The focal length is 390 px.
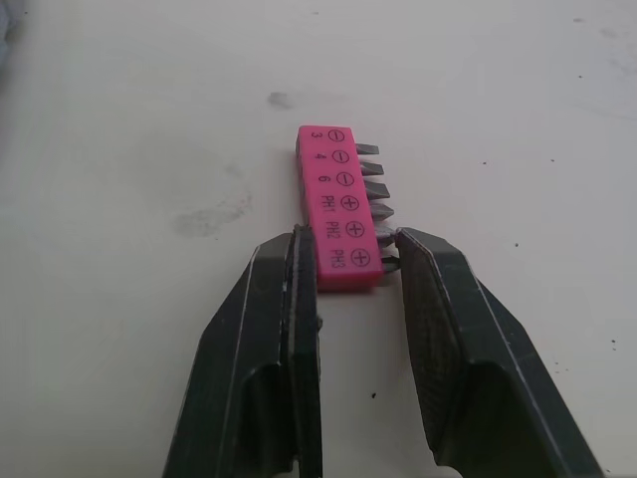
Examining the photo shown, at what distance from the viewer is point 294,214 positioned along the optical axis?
0.346 ft

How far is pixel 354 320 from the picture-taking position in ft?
0.309

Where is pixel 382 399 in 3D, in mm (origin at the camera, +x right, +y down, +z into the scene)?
(14, 35, 84)

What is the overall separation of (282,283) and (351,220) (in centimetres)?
3.6

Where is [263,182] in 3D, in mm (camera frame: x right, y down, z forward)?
(-16, -16, 110)

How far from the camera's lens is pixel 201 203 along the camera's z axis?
0.348 feet

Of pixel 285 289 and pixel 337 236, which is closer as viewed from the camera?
pixel 285 289

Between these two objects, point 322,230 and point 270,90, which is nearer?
point 322,230

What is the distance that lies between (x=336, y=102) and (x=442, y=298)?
82 mm

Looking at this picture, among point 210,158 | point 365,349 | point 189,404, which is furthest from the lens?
point 210,158

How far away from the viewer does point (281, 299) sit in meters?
0.066

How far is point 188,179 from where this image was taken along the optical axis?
10.9 centimetres

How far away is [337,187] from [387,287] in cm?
2.9

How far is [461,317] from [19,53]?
0.490 ft

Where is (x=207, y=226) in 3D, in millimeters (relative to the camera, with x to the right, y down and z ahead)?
(-30, -4, 103)

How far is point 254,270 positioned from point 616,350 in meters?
0.097

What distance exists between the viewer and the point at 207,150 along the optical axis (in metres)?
0.113

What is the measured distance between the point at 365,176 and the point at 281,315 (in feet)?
0.199

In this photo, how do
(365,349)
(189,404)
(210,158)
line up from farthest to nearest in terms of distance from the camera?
(210,158) → (365,349) → (189,404)

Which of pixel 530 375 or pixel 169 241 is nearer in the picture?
pixel 530 375

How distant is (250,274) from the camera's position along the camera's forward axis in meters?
0.072

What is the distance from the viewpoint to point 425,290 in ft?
0.241

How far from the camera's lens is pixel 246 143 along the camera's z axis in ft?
0.378
